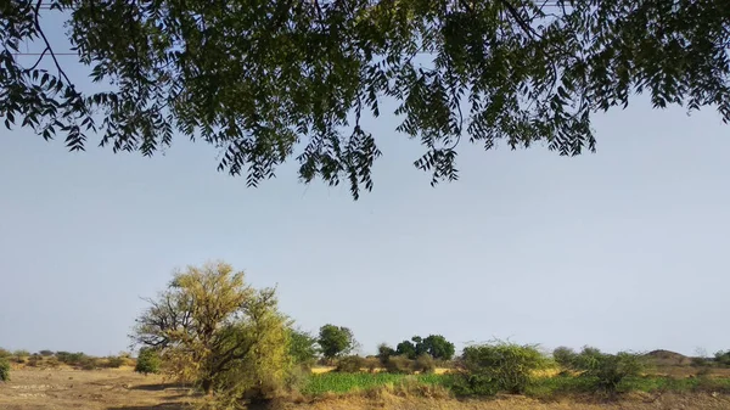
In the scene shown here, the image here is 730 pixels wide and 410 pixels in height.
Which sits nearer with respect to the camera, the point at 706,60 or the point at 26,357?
the point at 706,60

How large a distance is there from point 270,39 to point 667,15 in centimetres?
289

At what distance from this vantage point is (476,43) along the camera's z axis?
14.7 ft

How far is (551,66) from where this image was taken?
4785mm

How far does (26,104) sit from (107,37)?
2.77 ft

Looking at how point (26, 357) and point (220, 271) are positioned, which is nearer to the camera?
point (220, 271)

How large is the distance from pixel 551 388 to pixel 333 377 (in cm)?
1385

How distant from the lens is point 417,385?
2961 cm

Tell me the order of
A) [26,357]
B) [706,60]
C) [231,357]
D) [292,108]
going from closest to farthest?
[706,60]
[292,108]
[231,357]
[26,357]

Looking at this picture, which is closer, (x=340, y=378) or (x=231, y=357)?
(x=231, y=357)

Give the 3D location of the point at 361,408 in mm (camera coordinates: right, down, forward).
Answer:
(-145, 9714, 27266)

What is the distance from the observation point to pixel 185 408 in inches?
1016

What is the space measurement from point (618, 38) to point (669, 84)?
727mm

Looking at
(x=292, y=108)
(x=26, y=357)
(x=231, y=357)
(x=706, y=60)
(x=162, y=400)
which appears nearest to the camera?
(x=706, y=60)

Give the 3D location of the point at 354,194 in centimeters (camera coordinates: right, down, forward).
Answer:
(-8, -9, 454)

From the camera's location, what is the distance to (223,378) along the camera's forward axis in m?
24.5

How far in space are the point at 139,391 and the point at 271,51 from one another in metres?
36.3

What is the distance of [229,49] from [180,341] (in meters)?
21.7

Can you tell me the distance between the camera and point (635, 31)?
4074 mm

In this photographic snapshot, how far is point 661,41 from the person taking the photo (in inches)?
159

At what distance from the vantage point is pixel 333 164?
15.9 ft

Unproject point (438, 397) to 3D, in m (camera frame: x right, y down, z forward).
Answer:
(3.66, 9.55, 28.33)

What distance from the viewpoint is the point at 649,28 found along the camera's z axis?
163 inches
